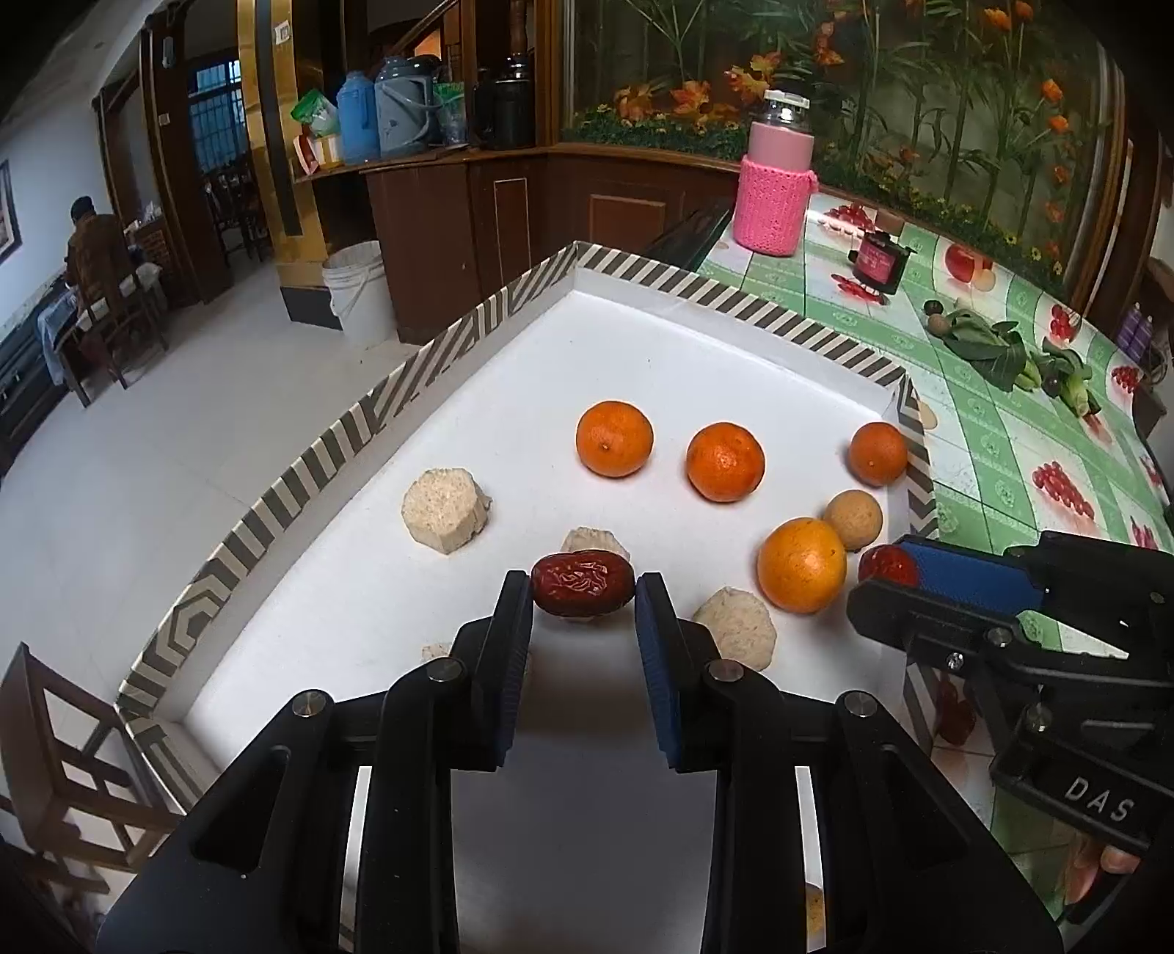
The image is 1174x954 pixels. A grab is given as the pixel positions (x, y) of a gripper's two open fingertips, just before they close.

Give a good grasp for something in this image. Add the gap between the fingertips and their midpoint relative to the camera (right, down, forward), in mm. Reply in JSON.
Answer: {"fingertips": [[379, 540], [511, 503]], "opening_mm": 51, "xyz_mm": [-50, 16, 161]}

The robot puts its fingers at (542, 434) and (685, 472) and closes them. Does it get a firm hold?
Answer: No

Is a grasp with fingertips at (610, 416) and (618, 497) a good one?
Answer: Yes

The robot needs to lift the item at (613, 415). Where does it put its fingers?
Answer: [[579, 405], [652, 508]]

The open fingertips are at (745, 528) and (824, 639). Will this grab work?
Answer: Yes

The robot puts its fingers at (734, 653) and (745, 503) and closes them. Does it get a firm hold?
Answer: No

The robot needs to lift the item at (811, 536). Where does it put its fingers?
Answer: [[740, 527], [839, 630]]

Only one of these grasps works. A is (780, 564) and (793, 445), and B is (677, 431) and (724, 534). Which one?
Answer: B

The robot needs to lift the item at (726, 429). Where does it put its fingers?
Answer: [[696, 426], [721, 534]]

